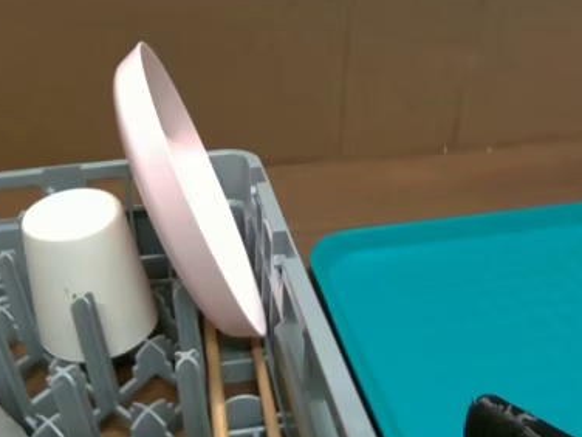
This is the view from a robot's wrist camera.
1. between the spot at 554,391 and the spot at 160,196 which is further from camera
spot at 554,391
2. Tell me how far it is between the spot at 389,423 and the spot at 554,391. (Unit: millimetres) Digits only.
106
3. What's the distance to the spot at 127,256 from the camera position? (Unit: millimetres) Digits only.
278
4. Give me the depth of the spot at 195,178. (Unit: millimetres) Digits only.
371
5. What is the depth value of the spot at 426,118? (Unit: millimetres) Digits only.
632
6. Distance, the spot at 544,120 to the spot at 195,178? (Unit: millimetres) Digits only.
490
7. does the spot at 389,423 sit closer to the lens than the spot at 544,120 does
Yes.
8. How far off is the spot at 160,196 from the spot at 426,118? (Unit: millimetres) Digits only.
484
